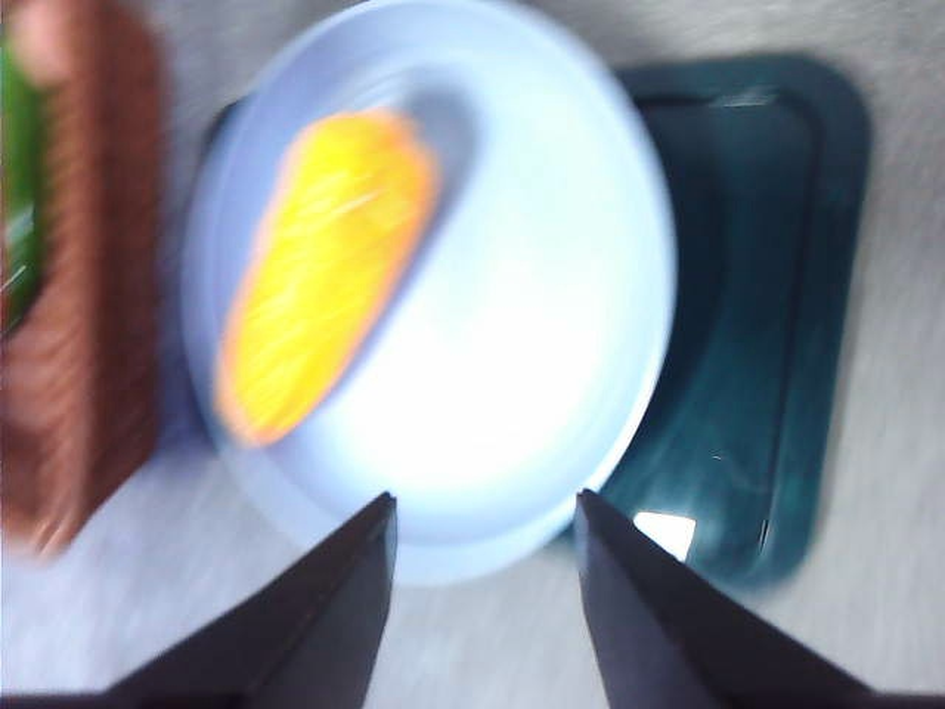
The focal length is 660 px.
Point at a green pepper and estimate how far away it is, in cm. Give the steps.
Position in the image: (21, 163)
Edges: (21, 71), (21, 318)
Span in pixels = 318 - 71 = 247 px
Physical span ≈ 12.9 cm
Depth = focal length * physical span / span in pixels = 660 * 12.9 / 247 = 34.5 cm
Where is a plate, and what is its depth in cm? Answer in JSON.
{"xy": [493, 398], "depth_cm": 24.2}
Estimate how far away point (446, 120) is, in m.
0.243
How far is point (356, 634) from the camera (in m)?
0.096
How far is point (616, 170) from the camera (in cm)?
20.2
